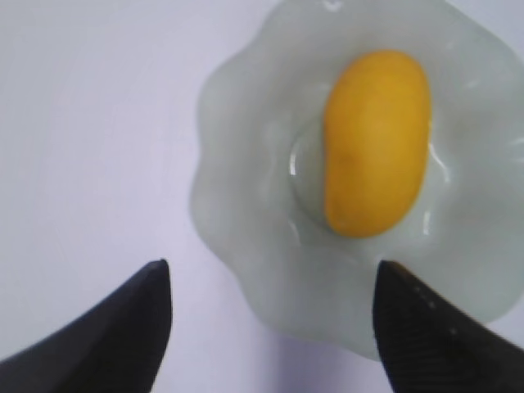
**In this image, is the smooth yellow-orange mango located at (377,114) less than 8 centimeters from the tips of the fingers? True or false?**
false

